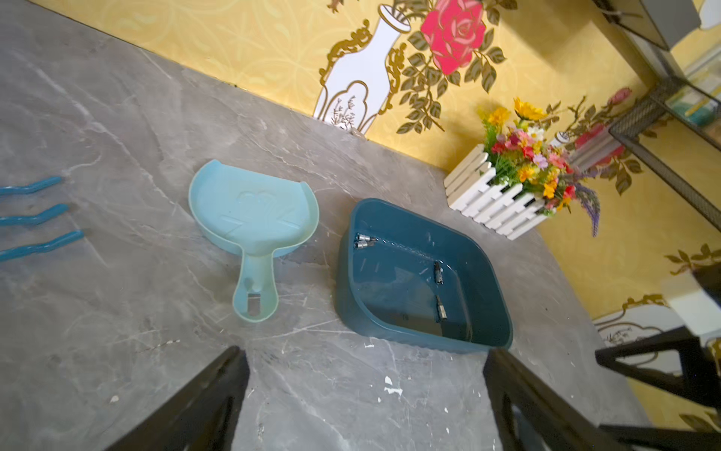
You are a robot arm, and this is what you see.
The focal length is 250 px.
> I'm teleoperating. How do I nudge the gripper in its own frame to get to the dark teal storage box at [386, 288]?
1.4 in to the right, 6.0 in down and 8.3 in forward
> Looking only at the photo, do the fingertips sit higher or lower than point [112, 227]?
lower
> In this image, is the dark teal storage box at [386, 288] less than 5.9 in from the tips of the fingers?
no
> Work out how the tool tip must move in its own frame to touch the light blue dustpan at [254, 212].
5.4 in to the left, 1.9 in down and 8.9 in forward
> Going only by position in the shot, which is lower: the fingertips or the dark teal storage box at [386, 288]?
the fingertips
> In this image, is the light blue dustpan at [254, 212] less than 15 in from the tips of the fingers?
yes
